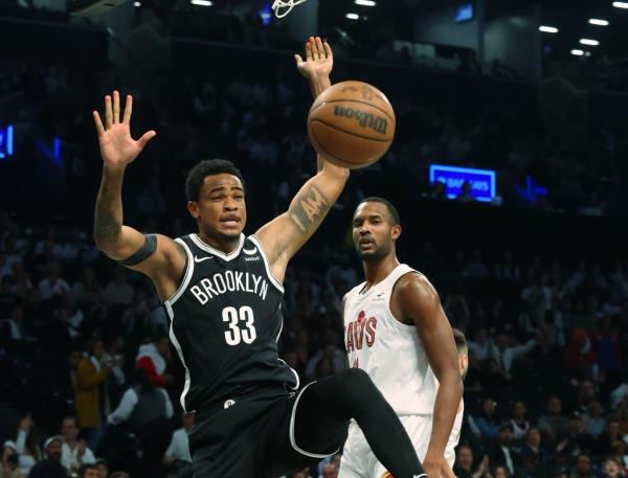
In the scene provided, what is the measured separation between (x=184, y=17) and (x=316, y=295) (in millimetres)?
10587

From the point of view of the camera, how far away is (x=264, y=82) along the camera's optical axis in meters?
23.8

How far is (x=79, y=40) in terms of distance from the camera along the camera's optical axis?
2303 cm

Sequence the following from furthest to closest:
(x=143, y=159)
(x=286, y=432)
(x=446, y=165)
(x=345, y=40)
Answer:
(x=345, y=40) > (x=446, y=165) > (x=143, y=159) > (x=286, y=432)

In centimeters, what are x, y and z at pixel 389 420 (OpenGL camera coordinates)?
(30, -72, -460)

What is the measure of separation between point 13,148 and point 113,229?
44.2 ft

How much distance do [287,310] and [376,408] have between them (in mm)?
10449

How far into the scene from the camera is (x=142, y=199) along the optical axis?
17.0m

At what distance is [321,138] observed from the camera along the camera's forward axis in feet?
19.4

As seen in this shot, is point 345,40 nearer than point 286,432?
No

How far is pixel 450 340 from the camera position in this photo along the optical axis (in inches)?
233

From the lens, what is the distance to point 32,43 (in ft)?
74.8

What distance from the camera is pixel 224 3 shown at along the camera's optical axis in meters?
27.6

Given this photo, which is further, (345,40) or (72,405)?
(345,40)

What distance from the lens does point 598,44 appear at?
109 feet

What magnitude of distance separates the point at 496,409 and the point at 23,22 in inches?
514

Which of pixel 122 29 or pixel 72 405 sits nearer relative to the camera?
pixel 72 405

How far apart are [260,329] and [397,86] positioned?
21.6 meters

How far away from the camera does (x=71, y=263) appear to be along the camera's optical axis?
14.9 meters

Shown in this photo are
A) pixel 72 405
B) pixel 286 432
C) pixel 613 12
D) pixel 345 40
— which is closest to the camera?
pixel 286 432

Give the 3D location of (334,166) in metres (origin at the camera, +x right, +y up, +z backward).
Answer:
(0.10, 0.37, -6.02)

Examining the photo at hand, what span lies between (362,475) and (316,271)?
37.9 ft

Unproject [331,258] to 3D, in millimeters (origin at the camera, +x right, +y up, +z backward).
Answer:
(260, -299, -17578)
